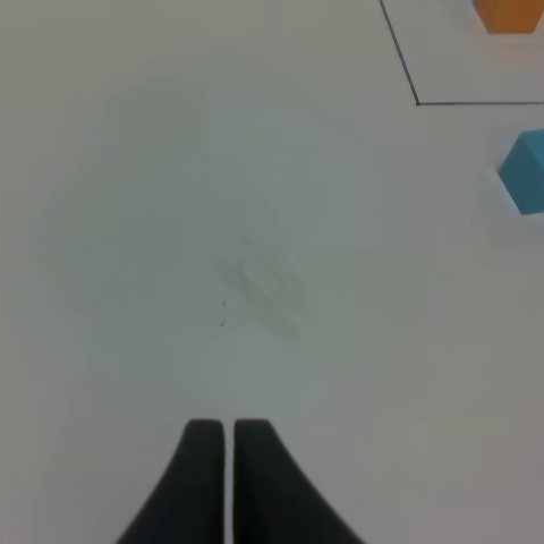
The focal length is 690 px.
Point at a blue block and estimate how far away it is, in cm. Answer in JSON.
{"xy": [535, 172], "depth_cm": 43.9}
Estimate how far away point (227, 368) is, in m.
0.373
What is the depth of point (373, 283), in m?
0.415
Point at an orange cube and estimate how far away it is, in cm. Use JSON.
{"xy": [516, 19], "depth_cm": 57.1}
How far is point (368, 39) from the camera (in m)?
0.560
